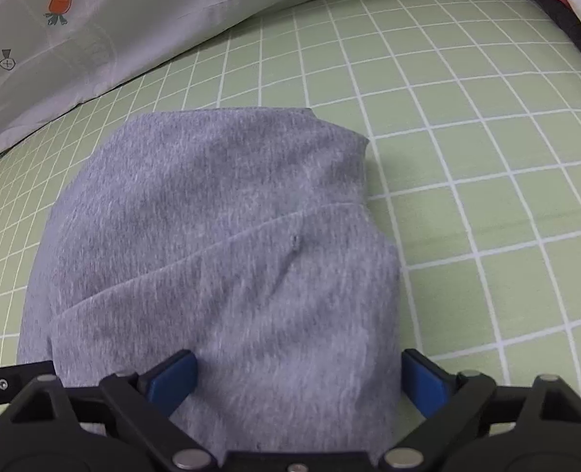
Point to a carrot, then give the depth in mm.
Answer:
(60, 2), 297 mm

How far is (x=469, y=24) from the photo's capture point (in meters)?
0.273

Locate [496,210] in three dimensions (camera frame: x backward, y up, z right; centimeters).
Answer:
(-17.6, 1.6, 11.3)

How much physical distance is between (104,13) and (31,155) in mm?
236

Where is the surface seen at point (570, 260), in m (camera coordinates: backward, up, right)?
(-0.147, -0.010, 0.147)

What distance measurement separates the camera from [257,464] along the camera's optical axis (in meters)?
0.052

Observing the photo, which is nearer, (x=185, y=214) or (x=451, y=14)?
(x=185, y=214)

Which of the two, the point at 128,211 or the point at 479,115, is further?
the point at 479,115

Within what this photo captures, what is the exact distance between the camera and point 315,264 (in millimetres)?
128

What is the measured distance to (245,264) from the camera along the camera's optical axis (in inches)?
5.22

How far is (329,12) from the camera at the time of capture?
1.129ft

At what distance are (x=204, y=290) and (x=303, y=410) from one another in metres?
0.057

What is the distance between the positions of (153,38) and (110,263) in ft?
1.151

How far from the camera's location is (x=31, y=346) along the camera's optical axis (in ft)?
0.510

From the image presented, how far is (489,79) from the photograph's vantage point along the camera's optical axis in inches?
8.95

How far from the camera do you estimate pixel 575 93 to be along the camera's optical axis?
198mm

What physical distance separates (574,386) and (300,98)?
0.265 m

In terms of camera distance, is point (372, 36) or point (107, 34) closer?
point (372, 36)
